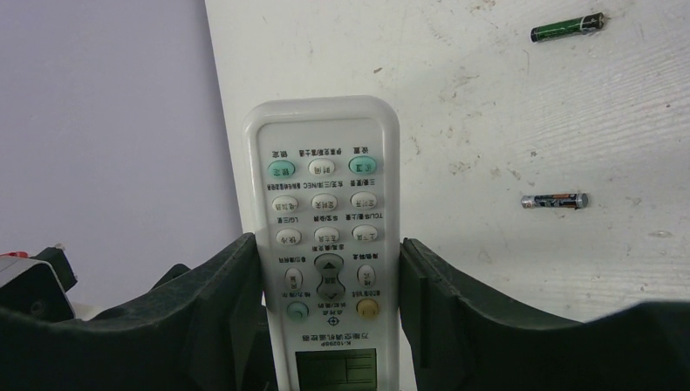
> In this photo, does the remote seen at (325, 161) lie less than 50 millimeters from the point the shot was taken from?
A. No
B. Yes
A. No
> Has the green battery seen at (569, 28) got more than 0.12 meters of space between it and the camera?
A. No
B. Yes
B. Yes
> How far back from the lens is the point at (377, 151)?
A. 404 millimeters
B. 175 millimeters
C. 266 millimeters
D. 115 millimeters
D. 115 millimeters
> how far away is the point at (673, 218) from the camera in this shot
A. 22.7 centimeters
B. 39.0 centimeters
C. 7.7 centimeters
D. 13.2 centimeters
A. 22.7 centimeters
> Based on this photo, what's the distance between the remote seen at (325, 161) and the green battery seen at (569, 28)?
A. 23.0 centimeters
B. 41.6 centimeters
A. 23.0 centimeters
